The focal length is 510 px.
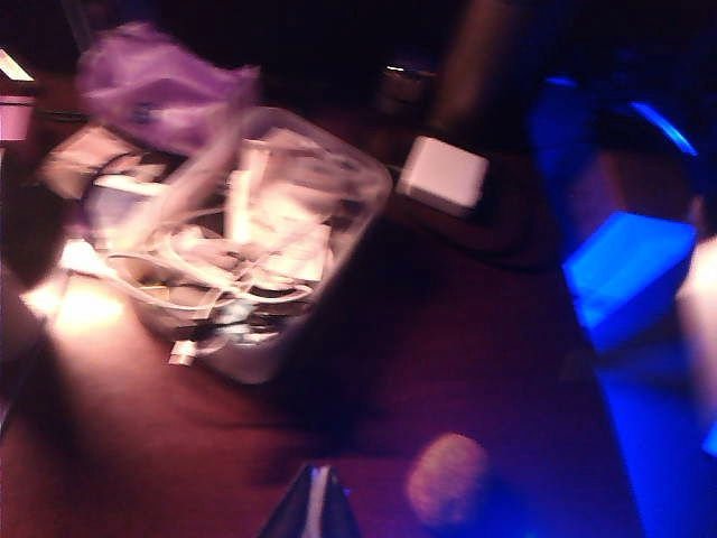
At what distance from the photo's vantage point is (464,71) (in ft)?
1.835

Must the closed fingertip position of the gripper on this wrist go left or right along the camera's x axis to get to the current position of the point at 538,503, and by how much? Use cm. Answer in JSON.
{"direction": "right", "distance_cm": 15.2}

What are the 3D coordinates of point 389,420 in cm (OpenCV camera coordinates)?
(1.8, 13.1, 44.3)

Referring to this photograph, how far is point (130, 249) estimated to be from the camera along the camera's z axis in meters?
0.391

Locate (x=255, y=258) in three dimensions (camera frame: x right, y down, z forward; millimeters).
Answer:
(-93, -10, 421)

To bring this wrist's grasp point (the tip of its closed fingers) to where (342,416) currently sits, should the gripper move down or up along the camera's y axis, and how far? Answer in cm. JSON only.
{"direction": "down", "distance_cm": 8.7}

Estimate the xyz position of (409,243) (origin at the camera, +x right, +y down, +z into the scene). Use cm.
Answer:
(4.4, -2.9, 54.4)

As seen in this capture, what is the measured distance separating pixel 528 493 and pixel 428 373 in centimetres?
12.8

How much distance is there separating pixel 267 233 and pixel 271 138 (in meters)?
0.103

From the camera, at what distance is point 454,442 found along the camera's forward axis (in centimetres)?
44.3

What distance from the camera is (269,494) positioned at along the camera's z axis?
0.395 m

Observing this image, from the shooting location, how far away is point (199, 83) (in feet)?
1.551

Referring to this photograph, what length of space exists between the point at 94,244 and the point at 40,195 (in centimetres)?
6.5

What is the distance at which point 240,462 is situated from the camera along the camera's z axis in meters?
0.403

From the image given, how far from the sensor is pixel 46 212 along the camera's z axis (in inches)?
18.39

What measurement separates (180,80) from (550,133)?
0.465 metres

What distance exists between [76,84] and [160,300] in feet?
1.145

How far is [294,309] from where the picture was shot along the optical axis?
383mm

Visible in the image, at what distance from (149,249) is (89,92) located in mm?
190

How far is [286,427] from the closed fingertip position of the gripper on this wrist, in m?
0.346

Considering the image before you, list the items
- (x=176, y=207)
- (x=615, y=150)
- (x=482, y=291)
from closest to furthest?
1. (x=176, y=207)
2. (x=482, y=291)
3. (x=615, y=150)

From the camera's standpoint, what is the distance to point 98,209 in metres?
0.479

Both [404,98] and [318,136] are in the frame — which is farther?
[404,98]

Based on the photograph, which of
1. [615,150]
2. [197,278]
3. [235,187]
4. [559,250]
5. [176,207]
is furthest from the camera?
[615,150]

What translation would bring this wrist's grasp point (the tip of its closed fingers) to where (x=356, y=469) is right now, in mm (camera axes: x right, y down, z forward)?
(0, 125, 322)

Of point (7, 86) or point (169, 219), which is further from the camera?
point (7, 86)

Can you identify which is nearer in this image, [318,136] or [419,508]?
[419,508]
